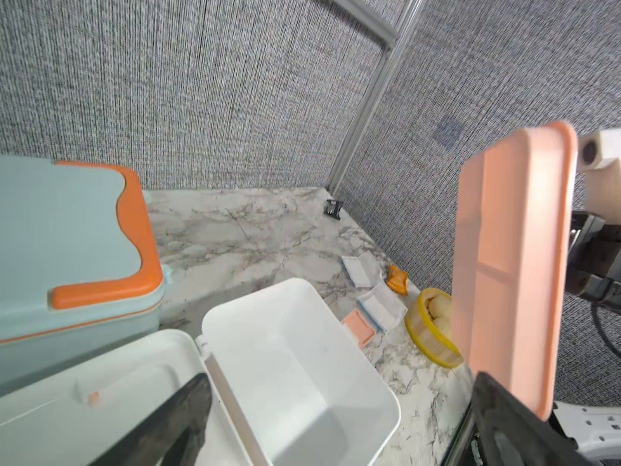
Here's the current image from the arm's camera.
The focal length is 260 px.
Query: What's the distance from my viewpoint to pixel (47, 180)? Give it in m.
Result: That's 0.313 m.
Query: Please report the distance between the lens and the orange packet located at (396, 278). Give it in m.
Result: Approximately 0.683 m.
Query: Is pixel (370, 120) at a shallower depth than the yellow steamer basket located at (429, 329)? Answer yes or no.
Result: No.
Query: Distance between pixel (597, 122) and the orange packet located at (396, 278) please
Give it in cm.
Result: Straight line: 51.4 cm.
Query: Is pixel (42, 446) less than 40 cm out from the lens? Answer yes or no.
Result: Yes.
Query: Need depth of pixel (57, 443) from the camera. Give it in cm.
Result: Depth: 20.9 cm.
